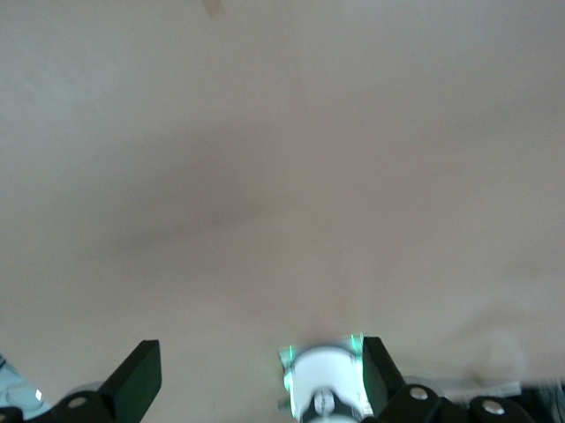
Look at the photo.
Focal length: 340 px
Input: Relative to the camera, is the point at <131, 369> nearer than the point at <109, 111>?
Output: yep
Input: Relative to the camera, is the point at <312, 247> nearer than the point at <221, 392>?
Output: yep
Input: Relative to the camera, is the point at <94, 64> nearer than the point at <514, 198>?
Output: yep
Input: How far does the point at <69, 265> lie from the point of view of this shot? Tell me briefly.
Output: Approximately 24.6 inches.
